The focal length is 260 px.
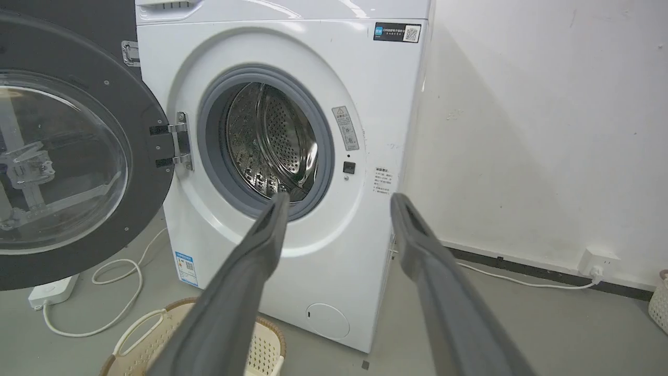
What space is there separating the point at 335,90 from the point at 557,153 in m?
0.792

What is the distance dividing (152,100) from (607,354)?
1303 mm

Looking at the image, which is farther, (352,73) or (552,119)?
(552,119)

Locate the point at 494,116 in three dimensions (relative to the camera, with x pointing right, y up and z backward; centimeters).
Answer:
(52.0, 22.3, -82.6)

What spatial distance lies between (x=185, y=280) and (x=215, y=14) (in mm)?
730

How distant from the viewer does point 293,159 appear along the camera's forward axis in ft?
3.101

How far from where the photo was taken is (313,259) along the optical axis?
0.572m

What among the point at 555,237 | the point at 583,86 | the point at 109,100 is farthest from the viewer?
the point at 555,237

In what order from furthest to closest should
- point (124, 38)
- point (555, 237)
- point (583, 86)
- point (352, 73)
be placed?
point (124, 38), point (555, 237), point (583, 86), point (352, 73)

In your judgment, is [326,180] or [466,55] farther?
[466,55]

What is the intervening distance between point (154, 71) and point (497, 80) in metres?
0.940

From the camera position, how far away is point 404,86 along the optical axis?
397 mm

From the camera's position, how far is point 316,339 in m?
0.676

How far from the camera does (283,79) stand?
0.476 m

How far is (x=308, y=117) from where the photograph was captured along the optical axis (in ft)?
1.583

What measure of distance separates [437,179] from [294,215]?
0.613 meters

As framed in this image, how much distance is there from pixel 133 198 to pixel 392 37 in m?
0.604

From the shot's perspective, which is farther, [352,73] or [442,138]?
[442,138]

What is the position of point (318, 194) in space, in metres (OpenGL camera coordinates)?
(-0.032, -0.018, -0.533)

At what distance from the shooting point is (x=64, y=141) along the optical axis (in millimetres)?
411

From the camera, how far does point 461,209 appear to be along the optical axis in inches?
37.82

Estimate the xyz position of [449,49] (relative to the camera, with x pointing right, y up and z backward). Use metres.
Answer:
(0.367, 0.429, -0.808)

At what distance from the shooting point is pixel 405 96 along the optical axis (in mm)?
401
